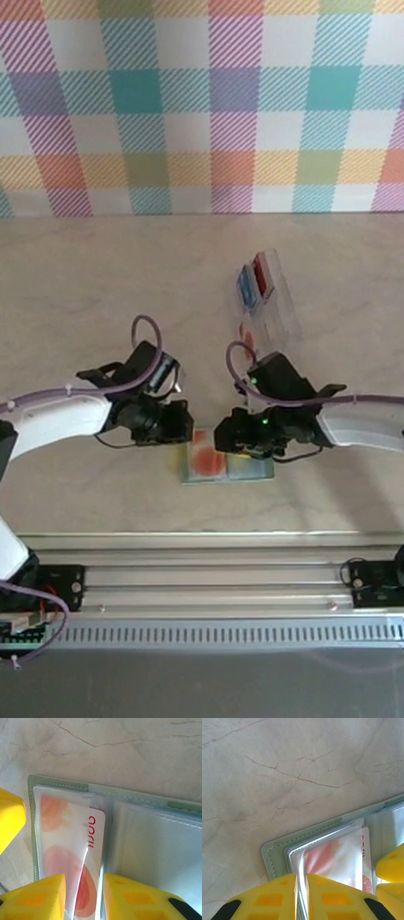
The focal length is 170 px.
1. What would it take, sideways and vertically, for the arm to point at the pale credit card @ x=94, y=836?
Right 0.2 inches; up 0.8 inches.
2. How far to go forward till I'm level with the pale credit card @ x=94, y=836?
0.6 inches.
